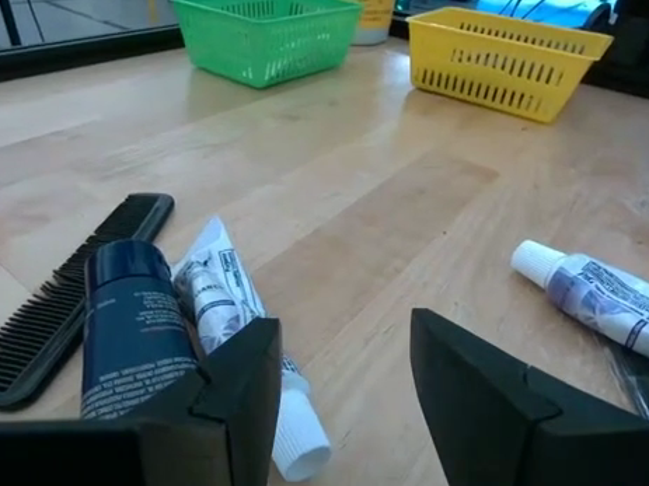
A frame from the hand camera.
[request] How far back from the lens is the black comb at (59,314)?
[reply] 16.0 cm
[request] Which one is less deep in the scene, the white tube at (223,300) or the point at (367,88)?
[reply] the white tube at (223,300)
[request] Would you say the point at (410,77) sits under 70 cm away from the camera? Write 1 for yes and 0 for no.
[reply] 1
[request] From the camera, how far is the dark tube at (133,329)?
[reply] 13.2 cm
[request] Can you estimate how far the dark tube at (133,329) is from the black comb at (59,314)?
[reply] 4.9 cm
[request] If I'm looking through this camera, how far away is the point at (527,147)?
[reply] 34.0 cm
